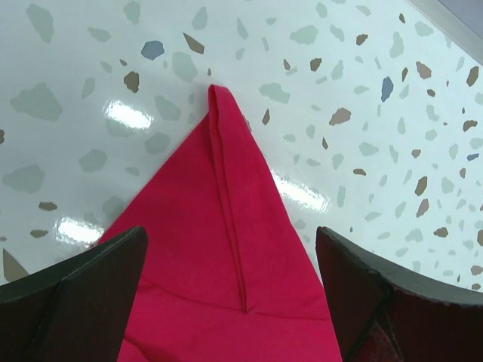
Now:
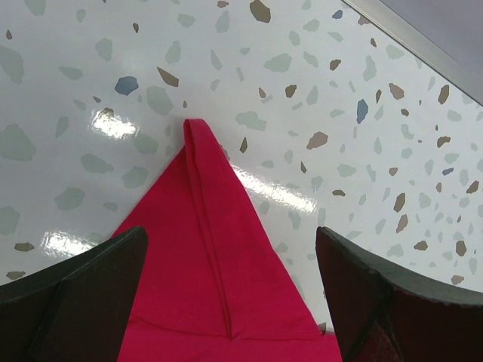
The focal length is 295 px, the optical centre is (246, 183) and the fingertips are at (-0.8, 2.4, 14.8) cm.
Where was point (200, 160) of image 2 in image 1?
[223, 129]
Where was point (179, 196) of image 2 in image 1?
[200, 164]
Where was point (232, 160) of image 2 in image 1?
[254, 131]
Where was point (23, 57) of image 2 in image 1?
[53, 16]
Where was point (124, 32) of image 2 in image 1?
out of view
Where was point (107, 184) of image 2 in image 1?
[130, 148]
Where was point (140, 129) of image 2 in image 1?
[164, 95]
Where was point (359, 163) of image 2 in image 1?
[382, 142]
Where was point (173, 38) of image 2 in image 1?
[200, 4]
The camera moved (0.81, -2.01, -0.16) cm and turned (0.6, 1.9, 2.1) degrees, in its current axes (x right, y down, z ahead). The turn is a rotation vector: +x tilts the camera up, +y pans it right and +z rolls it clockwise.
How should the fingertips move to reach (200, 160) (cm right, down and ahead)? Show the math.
Same point in image 1: (223, 129)
Lens distortion: small
Corrected for the turn = (223, 129) rotated by (-0.6, -1.9, -2.1) degrees = (211, 133)
Shift in y = 133 - 160 = -27 px
Pixels from centre = 133 - 183 = -50 px
Depth = (focal length * move down - pixels from centre * move ahead) / shift = (295 * (-2.01) - (-50) * (-0.16)) / (-27) = (-592.95 - 8) / (-27) = -600.95 / (-27) = 22.3 cm
Right of the camera = (x - centre x) * depth / focal length = (200 - 246) * 22.3 / 295 = -3.5 cm
Down from the camera = (y - centre y) * depth / focal length = (160 - 183) * 22.3 / 295 = -1.7 cm
From the fingertips = (right, down, depth) - fingertips = (-3.5, -1.7, 22.3) - (-0.8, 2.4, 14.8) = (-2.7, -4.1, 7.5) cm
Between the fingers? no
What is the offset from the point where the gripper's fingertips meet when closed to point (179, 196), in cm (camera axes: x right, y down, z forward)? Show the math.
Same point in image 1: (200, 164)
Lens distortion: small
Corrected for the turn = (200, 164) rotated by (-0.6, -1.9, -2.1) degrees = (189, 169)
Shift in y = 169 - 196 = -27 px
Pixels from centre = 169 - 183 = -14 px
Depth = (focal length * move down - pixels from centre * move ahead) / shift = (295 * (-2.01) - (-14) * (-0.16)) / (-27) = (-592.95 - 2.24) / (-27) = -595.19 / (-27) = 22.0 cm
Right of the camera = (x - centre x) * depth / focal length = (179 - 246) * 22.0 / 295 = -5.0 cm
Down from the camera = (y - centre y) * depth / focal length = (196 - 183) * 22.0 / 295 = 1.0 cm
From the fingertips = (right, down, depth) - fingertips = (-5.0, 1.0, 22.0) - (-0.8, 2.4, 14.8) = (-4.2, -1.4, 7.2) cm
Between the fingers? no
